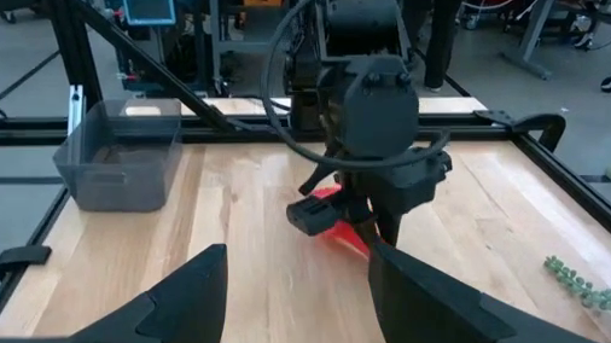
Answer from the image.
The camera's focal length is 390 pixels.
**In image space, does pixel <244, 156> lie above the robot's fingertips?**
Yes.

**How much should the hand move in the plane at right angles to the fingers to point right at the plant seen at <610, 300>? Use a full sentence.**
You point straight at the plant seen at <610, 300> after moving 33.6 centimetres to the right and 17.8 centimetres down.

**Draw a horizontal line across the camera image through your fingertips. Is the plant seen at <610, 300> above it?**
No.

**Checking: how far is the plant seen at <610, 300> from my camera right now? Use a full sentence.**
The plant seen at <610, 300> appears at a camera distance of 38.1 centimetres.

